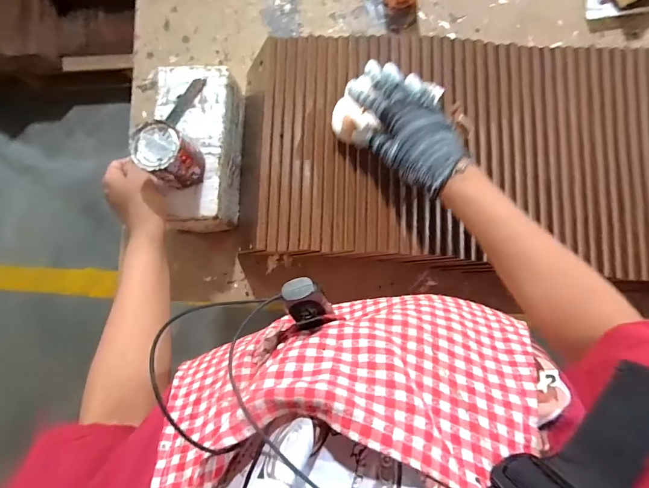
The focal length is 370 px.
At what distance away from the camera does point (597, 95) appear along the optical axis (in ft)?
1.59

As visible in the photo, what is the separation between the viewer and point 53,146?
5.525 ft

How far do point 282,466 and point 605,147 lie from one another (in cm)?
53.5

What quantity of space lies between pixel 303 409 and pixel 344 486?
40 millimetres

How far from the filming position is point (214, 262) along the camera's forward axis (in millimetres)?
596

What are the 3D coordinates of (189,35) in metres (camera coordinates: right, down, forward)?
(-0.232, -0.357, 0.640)

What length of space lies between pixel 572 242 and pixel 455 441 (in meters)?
0.39

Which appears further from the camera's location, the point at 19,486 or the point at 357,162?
the point at 357,162

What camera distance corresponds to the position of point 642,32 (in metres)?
0.57

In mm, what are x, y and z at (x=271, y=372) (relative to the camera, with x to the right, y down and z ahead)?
(-28, 68, 198)

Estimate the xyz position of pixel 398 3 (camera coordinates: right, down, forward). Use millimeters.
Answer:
(121, -392, 608)

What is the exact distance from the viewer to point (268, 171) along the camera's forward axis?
0.50m

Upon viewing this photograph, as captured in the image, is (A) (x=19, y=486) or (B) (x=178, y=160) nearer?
(A) (x=19, y=486)

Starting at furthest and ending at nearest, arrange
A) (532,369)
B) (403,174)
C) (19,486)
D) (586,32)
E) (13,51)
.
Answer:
(13,51), (586,32), (403,174), (19,486), (532,369)

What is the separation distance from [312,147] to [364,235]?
0.457 feet

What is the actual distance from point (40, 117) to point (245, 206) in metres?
1.60

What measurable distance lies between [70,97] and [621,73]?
193.4 centimetres

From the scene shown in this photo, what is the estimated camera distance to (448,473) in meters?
0.17

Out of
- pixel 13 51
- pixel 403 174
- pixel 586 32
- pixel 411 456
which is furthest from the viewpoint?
pixel 13 51

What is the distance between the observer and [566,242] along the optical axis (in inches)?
18.15

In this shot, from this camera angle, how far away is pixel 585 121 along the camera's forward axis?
48.1 cm

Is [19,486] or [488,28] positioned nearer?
[19,486]

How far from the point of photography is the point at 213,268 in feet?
1.96
